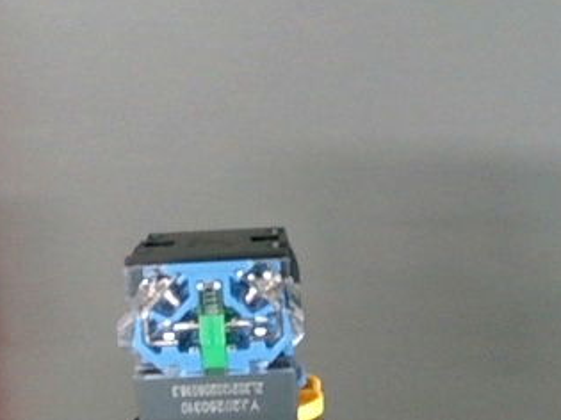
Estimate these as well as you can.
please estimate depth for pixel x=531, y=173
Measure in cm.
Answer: 35.0
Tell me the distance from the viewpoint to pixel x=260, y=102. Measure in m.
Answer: 0.340
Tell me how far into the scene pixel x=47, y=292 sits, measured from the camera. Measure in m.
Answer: 0.370
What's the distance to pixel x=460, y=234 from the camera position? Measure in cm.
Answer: 35.9
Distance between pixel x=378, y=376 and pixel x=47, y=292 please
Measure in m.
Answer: 0.188
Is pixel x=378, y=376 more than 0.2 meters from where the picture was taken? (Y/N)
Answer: Y
